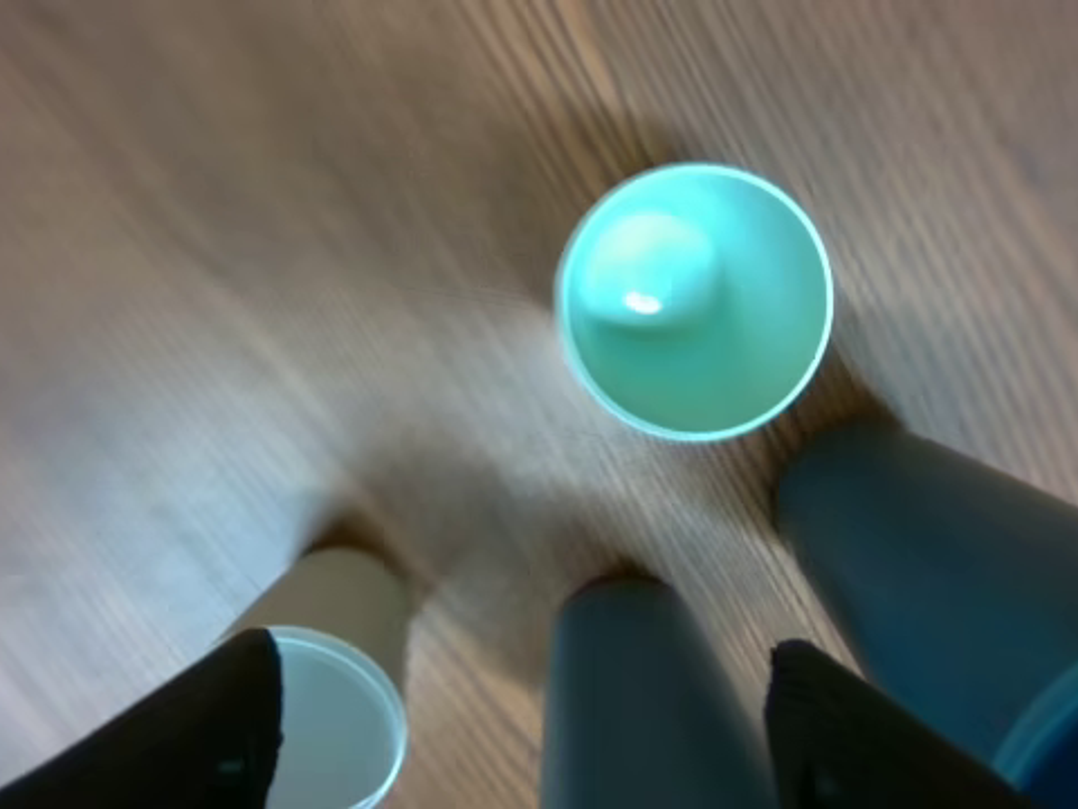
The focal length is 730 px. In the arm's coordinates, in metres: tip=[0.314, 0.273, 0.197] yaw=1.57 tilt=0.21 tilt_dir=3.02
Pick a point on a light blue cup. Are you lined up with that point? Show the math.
Light blue cup: pixel (695, 277)
Where the gripper would land: (516, 366)
Offset right in the image: about 0.067 m
Offset up in the image: about 0.037 m
Image right, in the arm's axes = (cos(yaw), sin(yaw)) = (cos(1.57), sin(1.57)) = (0.001, 1.000)
Image up, in the arm's axes = (-sin(yaw), cos(yaw)) = (-1.000, 0.001)
Move = offset right * image right + offset up * image up = 0.067 * (0.001, 1.000) + 0.037 * (-1.000, 0.001) = (-0.037, 0.067) m
New position = tip + move = (0.314, 0.273) + (-0.037, 0.067) = (0.277, 0.340) m
Distance to move = sqrt((-0.037)^2 + 0.067^2) = 0.077 m
Lined up (within 0.02 m)? 0.077 >= 0.02, so no
